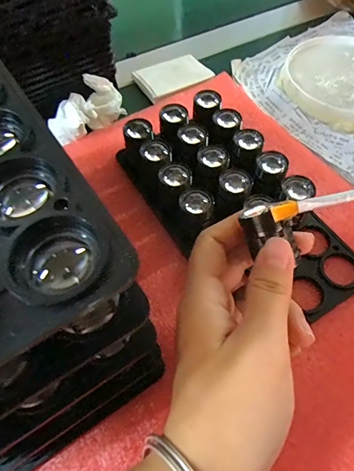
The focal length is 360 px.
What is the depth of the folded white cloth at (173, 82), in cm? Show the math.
Endpoints: (140, 89), (200, 62)
True size: about 6.7 cm
Size in pixels = sqrt((200 - 140)^2 + (89 - 62)^2) = 66 px
Depth = focal length * true size / size in pixels = 360 * 6.7 / 66 = 36.5 cm
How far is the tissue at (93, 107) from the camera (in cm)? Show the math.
Endpoints: (49, 130), (115, 87)
True size: about 6.9 cm
Size in pixels = sqrt((115 - 49)^2 + (130 - 87)^2) = 79 px
Depth = focal length * true size / size in pixels = 360 * 6.9 / 79 = 31.4 cm
